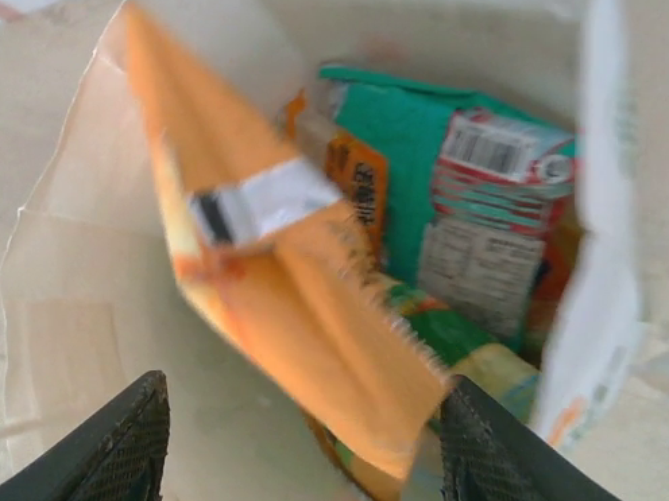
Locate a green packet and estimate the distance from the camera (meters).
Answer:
[467,198], 0.230 meters

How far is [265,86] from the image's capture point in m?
0.249

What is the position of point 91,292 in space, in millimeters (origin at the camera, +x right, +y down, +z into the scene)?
(-92, 16, 195)

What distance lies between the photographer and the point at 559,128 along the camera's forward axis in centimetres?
21.3

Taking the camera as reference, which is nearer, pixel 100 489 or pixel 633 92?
pixel 100 489

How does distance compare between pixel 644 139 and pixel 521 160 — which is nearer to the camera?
pixel 521 160

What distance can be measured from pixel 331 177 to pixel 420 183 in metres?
0.044

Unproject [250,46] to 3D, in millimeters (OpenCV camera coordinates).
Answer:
(-36, -88, 222)

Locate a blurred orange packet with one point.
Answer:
(305, 306)

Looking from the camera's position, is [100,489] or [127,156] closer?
[100,489]

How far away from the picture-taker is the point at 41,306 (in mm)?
176

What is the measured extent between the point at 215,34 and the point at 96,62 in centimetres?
5.4

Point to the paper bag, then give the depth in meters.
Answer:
(76, 306), 0.189 meters

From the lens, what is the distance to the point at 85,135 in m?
0.175

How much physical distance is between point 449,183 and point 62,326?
0.163m

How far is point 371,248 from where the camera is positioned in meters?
0.262

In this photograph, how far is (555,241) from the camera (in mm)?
231

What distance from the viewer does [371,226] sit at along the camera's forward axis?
0.834 ft

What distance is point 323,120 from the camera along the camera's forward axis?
0.833ft

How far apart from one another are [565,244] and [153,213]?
177 millimetres
